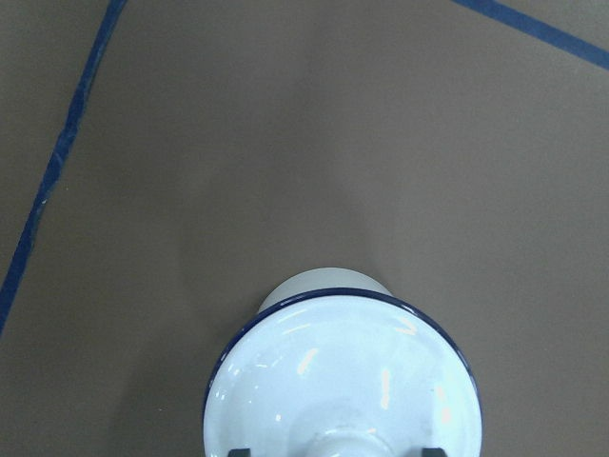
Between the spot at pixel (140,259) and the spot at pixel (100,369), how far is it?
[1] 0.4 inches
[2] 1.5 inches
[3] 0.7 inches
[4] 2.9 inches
[4] 2.9 inches
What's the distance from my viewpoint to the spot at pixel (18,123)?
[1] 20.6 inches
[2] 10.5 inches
[2] 10.5 inches
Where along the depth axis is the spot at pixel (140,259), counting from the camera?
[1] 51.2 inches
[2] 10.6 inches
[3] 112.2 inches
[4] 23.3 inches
[2] 10.6 inches
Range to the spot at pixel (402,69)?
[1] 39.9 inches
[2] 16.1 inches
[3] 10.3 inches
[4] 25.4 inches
[3] 10.3 inches
